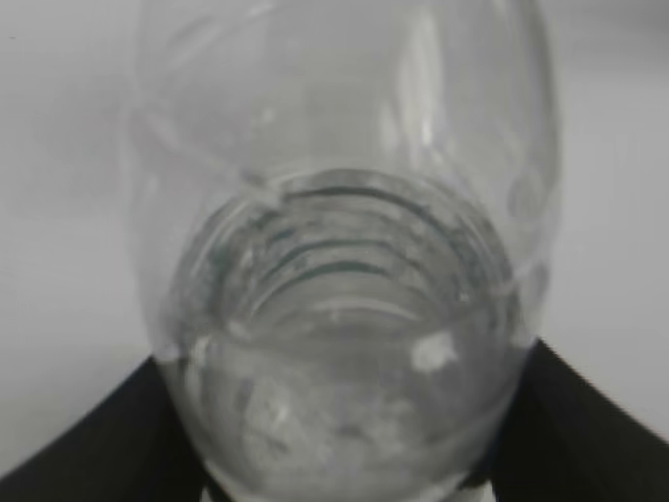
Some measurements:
**Question:** Tell me the distance from the viewpoint to the bottle at (342, 161).
**Answer:** 253mm.

